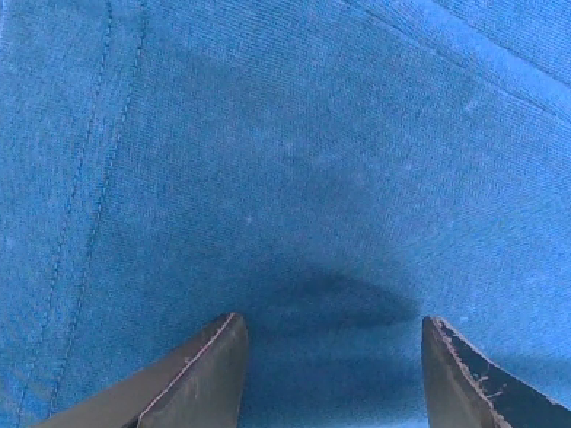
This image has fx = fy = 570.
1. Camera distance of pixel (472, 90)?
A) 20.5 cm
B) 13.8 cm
B
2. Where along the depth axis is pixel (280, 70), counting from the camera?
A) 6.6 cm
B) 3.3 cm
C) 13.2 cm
C
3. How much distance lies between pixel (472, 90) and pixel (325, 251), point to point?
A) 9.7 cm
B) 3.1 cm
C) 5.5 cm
C
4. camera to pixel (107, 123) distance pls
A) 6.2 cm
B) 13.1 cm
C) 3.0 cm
B
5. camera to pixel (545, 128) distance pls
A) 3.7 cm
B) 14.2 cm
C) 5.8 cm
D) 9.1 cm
B
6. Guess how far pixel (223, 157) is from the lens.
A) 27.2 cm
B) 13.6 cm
B
